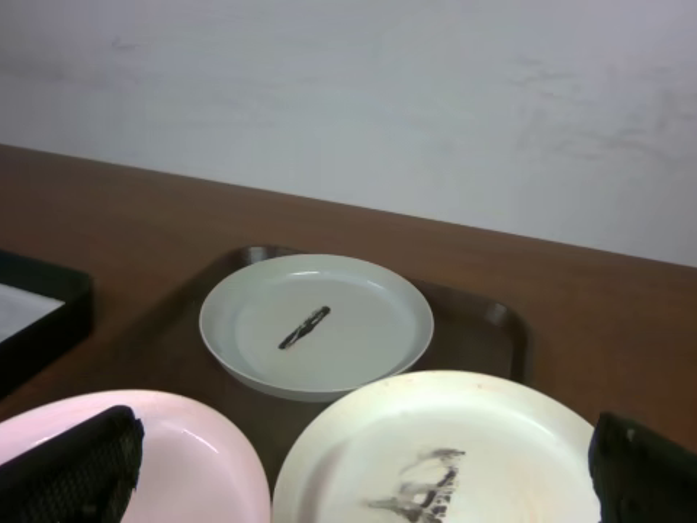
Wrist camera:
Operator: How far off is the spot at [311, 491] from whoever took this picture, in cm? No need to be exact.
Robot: Approx. 26 cm.
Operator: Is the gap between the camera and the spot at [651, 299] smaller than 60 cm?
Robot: Yes.
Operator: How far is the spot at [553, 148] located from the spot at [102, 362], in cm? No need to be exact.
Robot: Approx. 52 cm.
